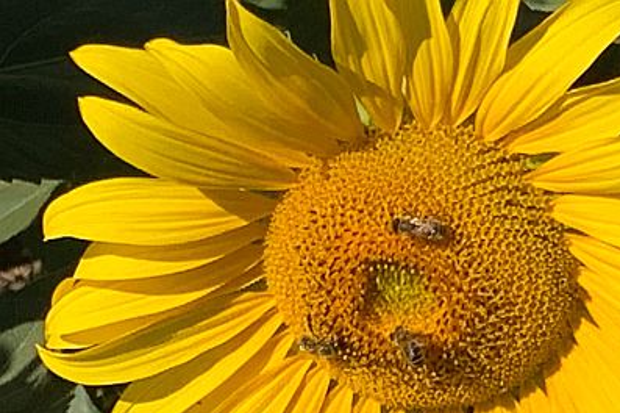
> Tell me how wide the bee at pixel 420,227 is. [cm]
About 0.5 cm, judging by the image.
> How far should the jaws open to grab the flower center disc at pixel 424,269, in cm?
Roughly 7.5 cm.
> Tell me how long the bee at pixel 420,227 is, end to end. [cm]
Maybe 1.3 cm.
